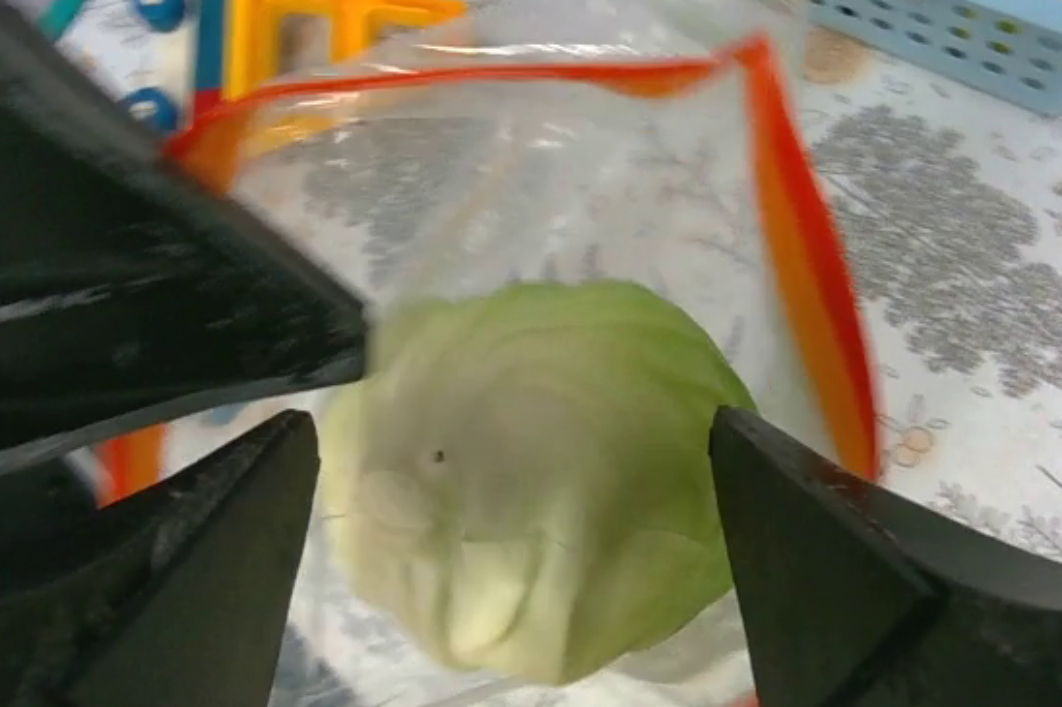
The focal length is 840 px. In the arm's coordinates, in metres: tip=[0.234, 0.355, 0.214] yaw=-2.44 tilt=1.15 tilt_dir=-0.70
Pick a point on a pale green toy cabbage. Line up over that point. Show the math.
Pale green toy cabbage: pixel (516, 475)
Where the gripper would land: (513, 428)
Gap right in the image ≈ 0.000 m
Gap up in the image ≈ -0.008 m
Image right, in the arm's axes = (cos(yaw), sin(yaw)) = (cos(-2.44), sin(-2.44)) = (-0.764, -0.645)
Image up, in the arm's axes = (-sin(yaw), cos(yaw)) = (0.645, -0.764)
Move = gap right × image right + gap up × image up = 0.000 × (-0.764, -0.645) + (-0.008) × (0.645, -0.764) = (-0.005, 0.006) m
Target = tip + move = (0.234, 0.355) + (-0.005, 0.006) = (0.229, 0.361) m
Distance to move = √((-0.005)² + 0.006²) = 0.008 m
Already lined up (within 0.02 m)? 0.008 < 0.02, so yes
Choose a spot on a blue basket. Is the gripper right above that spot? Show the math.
Blue basket: pixel (1018, 49)
Where the gripper would land: (513, 428)
Gap right in the image ≈ 0.125 m
Gap up in the image ≈ 0.145 m
Image right, in the arm's axes = (cos(yaw), sin(yaw)) = (cos(-2.44), sin(-2.44)) = (-0.764, -0.645)
Image up, in the arm's axes = (-sin(yaw), cos(yaw)) = (0.645, -0.764)
Move = gap right × image right + gap up × image up = 0.125 × (-0.764, -0.645) + 0.145 × (0.645, -0.764) = (-0.002, -0.191) m
Target = tip + move = (0.234, 0.355) + (-0.002, -0.191) = (0.232, 0.164) m
Distance to move = √((-0.002)² + (-0.191)²) = 0.191 m
Lined up (within 0.02 m)? 0.191 ≥ 0.02, so no
